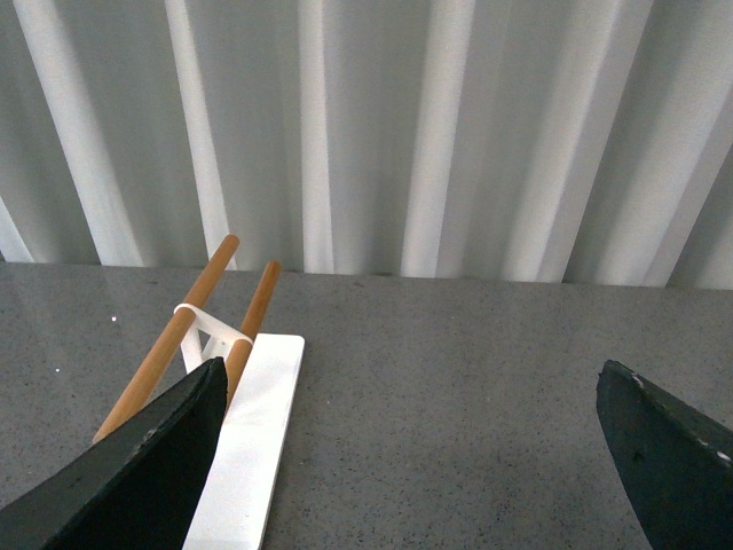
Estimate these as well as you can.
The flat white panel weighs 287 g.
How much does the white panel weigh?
The white panel weighs 287 g.
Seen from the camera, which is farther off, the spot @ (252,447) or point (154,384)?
The spot @ (252,447) is further.
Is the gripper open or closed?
Wide open
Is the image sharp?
Yes, the scene looks clear and evenly lit.
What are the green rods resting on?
The rods are brown rather than green, and a white support holds them.
